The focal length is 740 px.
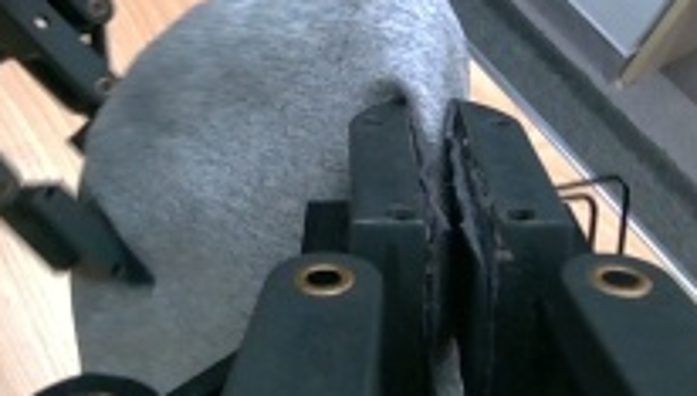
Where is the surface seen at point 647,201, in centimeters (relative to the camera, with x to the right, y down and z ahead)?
(58.6, 0.6, 142.9)

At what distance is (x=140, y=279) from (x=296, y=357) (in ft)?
0.452

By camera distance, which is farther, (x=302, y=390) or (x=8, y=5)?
(x=8, y=5)

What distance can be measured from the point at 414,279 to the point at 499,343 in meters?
0.011

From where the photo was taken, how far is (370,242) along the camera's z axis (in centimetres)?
7.8

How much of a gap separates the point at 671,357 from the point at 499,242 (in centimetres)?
2.2

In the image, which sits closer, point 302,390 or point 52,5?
point 302,390

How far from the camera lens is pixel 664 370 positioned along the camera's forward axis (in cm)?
5.8

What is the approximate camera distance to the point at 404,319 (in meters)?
0.079

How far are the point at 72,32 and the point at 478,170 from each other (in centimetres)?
15.4

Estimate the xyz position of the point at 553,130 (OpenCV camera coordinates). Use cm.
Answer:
(41.7, -13.8, 147.8)

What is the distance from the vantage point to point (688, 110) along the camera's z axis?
5.295 feet

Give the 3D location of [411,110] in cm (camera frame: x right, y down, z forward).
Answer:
(1.0, -1.3, 11.0)

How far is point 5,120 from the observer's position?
50.5 centimetres

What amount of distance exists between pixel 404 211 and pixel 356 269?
0.42 inches

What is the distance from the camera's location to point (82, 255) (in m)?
0.194

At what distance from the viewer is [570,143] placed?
57.81 inches

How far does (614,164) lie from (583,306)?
58.69 inches

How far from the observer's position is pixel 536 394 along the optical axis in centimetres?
8.2

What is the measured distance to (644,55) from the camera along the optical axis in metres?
1.547
